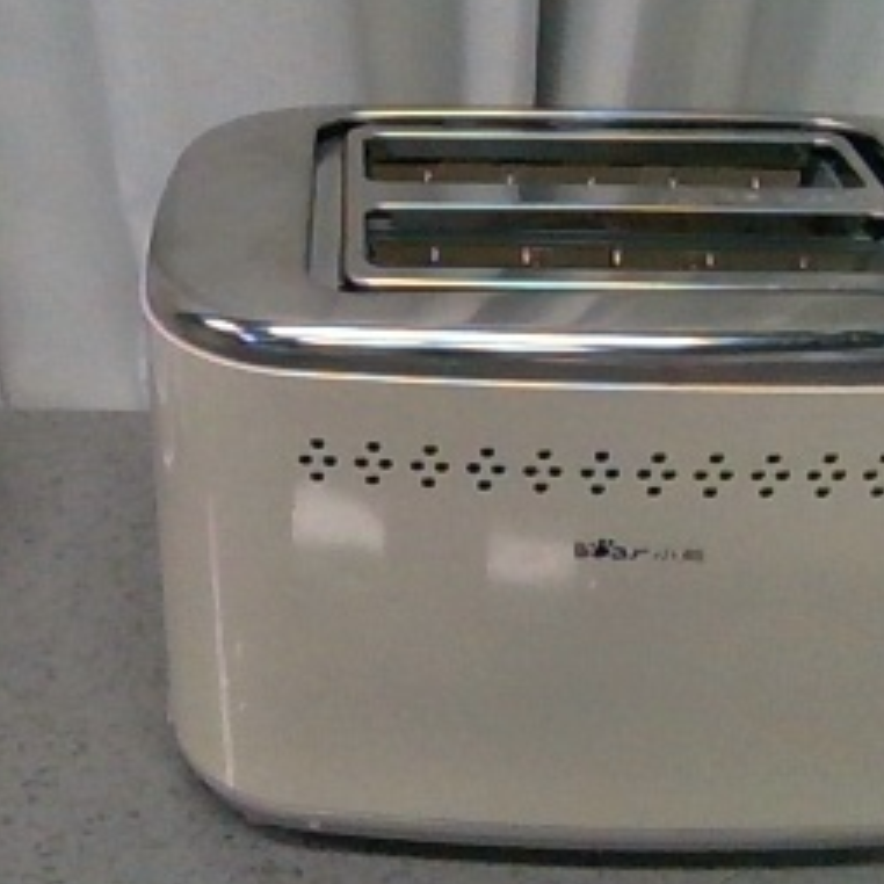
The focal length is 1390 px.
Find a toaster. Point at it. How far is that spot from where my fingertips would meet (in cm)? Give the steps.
Where the fingertips would meet: pixel (385, 693), depth ≈ 10.0 cm
Toaster: pixel (628, 468), depth ≈ 32.6 cm
Forward = object depth - fingertip depth = 32.6 - 10.0 = 22.6 cm
Right of the fingertips ≈ 7.5 cm
Down from the fingertips ≈ -0.2 cm
Distance = √(forward² + right² + down²) = √(22.6² + 7.5² + (-0.2)²) = 23.8 cm
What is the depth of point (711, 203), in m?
0.38
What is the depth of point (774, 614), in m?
0.35
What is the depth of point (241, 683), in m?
0.38
